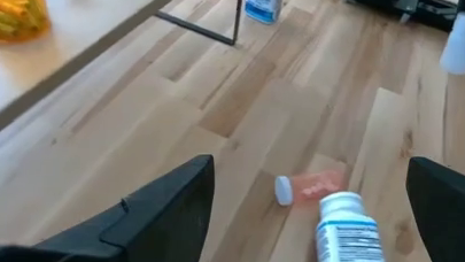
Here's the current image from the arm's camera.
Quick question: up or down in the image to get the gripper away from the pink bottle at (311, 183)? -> Up.
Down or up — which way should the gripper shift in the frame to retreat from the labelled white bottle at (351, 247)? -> Up.
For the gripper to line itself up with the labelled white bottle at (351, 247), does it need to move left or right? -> Right.
